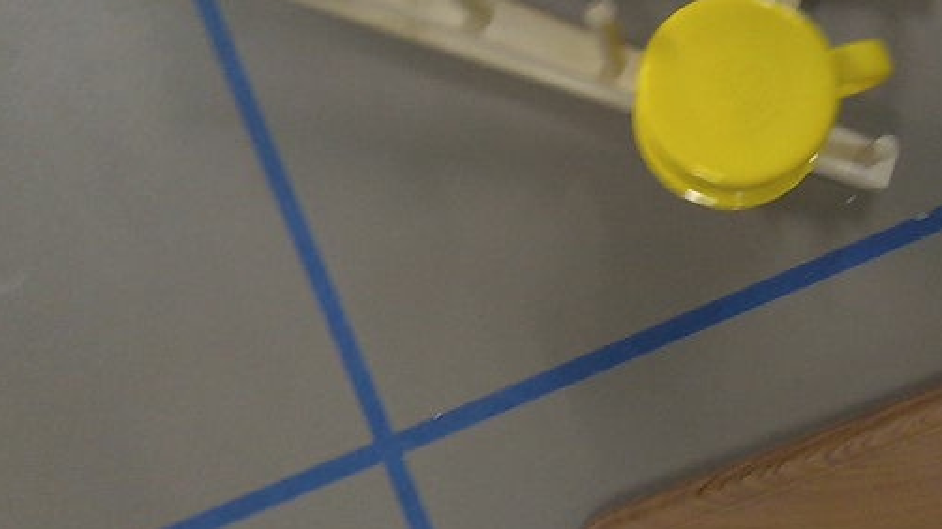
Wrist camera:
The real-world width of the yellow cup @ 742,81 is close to 6.6 cm.
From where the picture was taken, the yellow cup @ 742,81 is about 28.4 cm away.
